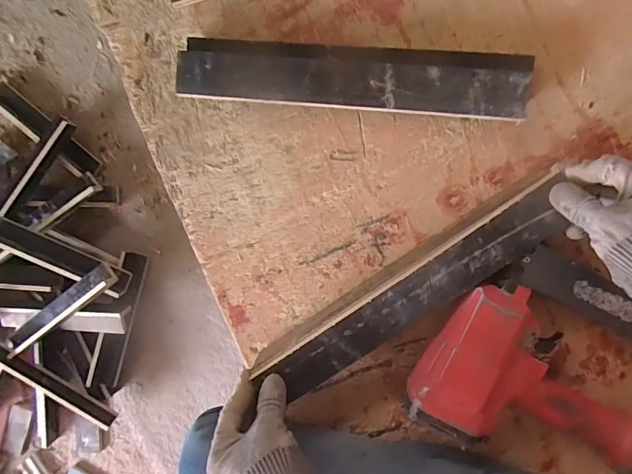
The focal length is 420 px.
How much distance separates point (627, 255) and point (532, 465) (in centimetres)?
28.9

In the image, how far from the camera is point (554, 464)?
0.462 m

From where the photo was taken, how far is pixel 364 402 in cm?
50.2

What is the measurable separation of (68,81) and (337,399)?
127.2 cm

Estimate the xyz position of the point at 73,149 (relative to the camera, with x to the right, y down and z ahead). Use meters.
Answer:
(-0.712, -0.258, 1.266)

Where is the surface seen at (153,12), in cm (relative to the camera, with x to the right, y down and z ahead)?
(-19.3, -26.8, 50.7)

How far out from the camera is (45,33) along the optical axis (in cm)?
129.7

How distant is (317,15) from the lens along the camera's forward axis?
1.528 ft

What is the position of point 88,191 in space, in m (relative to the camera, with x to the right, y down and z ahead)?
(-0.640, -0.129, 1.215)

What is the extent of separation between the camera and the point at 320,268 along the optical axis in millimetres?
490

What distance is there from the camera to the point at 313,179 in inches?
18.96

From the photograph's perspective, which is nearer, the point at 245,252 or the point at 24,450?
the point at 245,252

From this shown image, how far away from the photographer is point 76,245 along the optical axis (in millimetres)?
1230

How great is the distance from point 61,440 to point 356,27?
153.6cm

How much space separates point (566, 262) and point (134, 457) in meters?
1.412

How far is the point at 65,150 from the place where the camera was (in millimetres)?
1260

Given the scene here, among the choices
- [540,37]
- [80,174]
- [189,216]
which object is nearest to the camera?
[540,37]

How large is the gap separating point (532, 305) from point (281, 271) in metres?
0.288

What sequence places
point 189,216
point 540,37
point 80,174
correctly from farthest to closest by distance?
point 80,174 → point 189,216 → point 540,37

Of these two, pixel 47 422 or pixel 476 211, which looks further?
pixel 47 422

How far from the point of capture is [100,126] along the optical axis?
1.265 m

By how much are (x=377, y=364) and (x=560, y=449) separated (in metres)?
0.225

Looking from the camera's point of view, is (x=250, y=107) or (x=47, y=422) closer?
(x=250, y=107)
